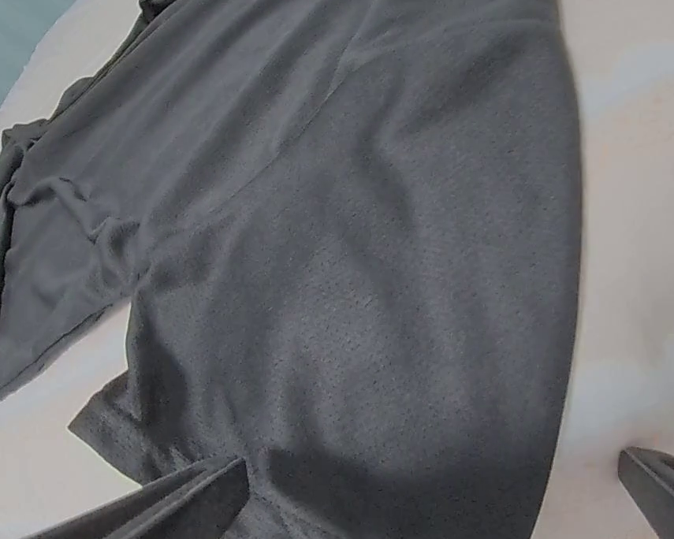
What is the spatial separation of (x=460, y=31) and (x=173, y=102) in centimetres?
17.8

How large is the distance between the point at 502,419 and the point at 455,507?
26mm

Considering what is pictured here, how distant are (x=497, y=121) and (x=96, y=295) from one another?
20.2cm

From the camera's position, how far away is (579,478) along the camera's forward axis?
0.075m

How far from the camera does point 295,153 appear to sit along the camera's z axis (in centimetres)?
14.5

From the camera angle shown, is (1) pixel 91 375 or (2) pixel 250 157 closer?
(2) pixel 250 157

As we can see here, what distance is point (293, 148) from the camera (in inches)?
5.79

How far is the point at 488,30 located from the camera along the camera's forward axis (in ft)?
0.388

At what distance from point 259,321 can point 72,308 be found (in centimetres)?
15.3

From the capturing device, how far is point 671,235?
0.076 m

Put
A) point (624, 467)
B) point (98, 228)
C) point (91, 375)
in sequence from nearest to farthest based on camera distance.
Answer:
point (624, 467) < point (91, 375) < point (98, 228)

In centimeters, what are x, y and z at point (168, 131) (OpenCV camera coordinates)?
(-9.8, -7.6, 22.3)

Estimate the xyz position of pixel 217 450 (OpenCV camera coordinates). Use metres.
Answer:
(-0.040, 0.057, 0.126)

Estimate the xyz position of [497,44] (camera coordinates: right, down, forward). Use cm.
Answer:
(4.9, -7.3, 11.3)

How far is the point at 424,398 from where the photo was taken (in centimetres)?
9.4

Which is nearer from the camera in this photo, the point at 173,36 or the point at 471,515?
the point at 471,515

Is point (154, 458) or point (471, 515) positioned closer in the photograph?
point (471, 515)

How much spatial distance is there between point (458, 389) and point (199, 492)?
0.061 meters

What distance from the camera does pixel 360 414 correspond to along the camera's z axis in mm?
101

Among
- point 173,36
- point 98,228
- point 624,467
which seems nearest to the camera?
point 624,467

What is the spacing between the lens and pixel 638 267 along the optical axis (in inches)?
3.11

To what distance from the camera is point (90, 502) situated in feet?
0.541
